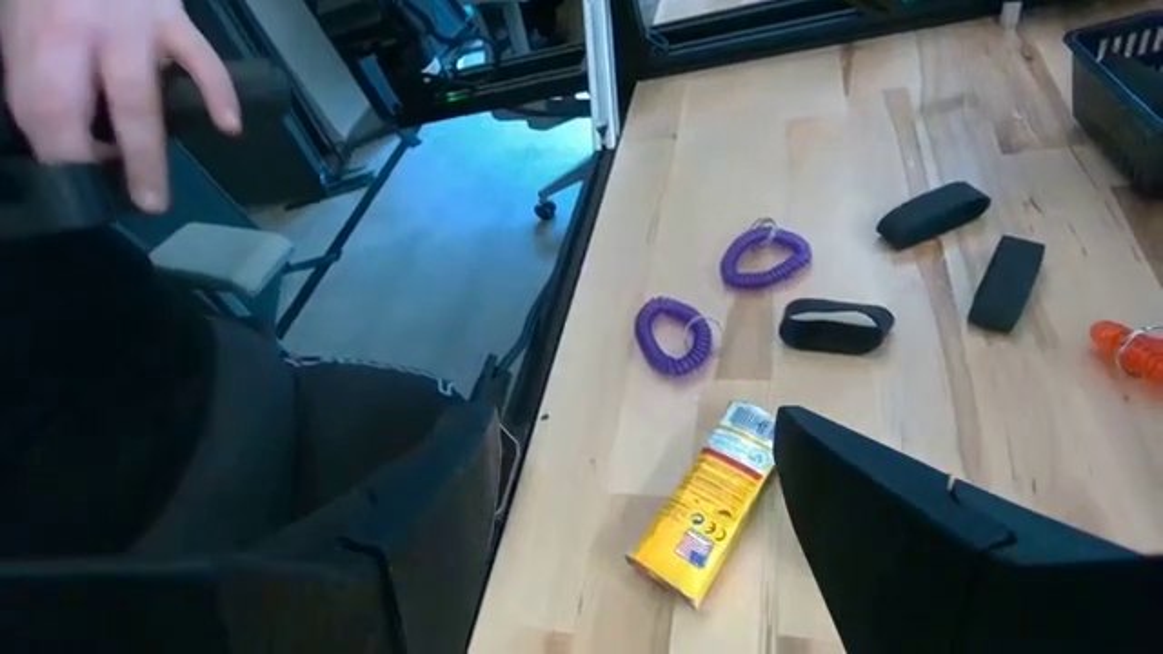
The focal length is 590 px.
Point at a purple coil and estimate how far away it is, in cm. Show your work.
Location: (664, 307)
Edges: (641, 350), (703, 319)
Size in pixels = sqrt((703 - 641)^2 + (350 - 319)^2) = 69 px
True size: about 4.1 cm
Depth = focal length * true size / size in pixels = 590 * 4.1 / 69 = 35.1 cm
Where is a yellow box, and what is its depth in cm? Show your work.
Location: (684, 547)
Edges: (685, 478), (744, 518)
Size in pixels = sqrt((744 - 685)^2 + (518 - 478)^2) = 71 px
True size: about 3.1 cm
Depth = focal length * true size / size in pixels = 590 * 3.1 / 71 = 25.8 cm
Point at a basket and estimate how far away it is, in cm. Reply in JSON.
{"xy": [1116, 118], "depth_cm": 31.6}
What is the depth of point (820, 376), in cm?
31.0
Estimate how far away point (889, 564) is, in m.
0.073
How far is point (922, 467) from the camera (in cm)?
8.0
